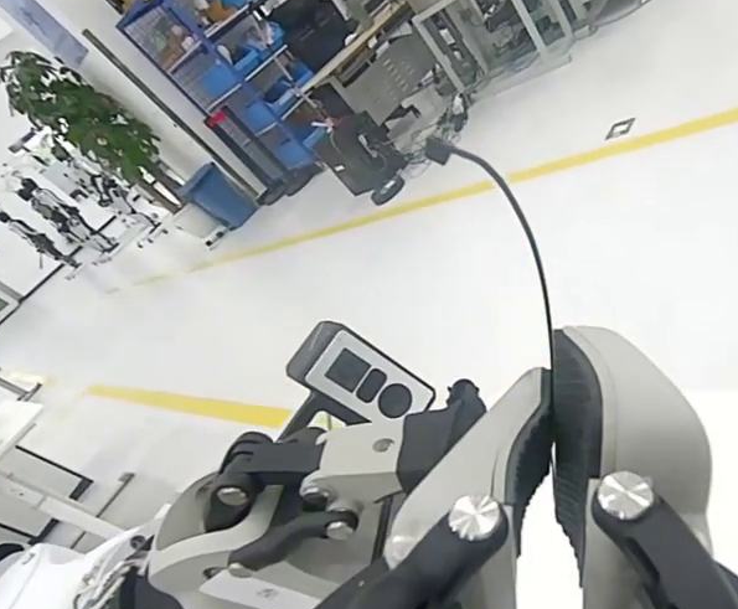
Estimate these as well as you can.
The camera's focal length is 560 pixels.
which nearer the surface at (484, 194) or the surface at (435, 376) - the surface at (435, 376)
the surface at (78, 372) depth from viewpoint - 5.4 m
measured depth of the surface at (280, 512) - 0.2 m
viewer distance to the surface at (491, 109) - 3.7 m
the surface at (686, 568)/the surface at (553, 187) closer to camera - the surface at (686, 568)
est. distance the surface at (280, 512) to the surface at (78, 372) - 5.7 m
